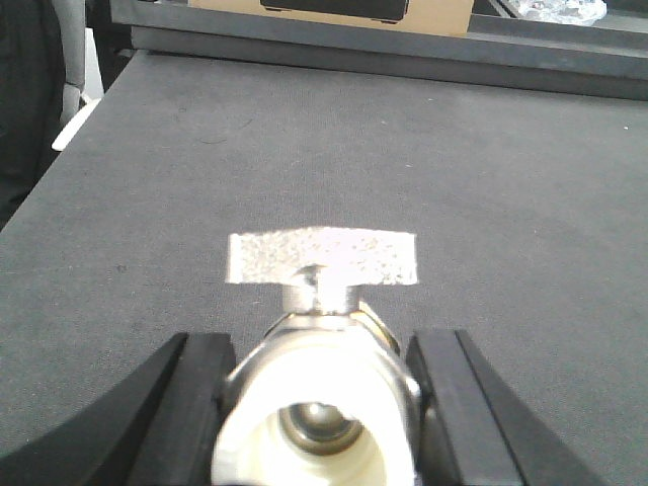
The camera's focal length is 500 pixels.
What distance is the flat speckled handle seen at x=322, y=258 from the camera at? Roughly 12.5 centimeters from the viewpoint.
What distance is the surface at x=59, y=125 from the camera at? Roughly 108.0 centimeters from the viewpoint.
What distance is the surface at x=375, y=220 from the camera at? Roughly 56.5 centimeters from the viewpoint.
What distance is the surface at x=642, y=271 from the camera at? Roughly 53.9 centimeters from the viewpoint.
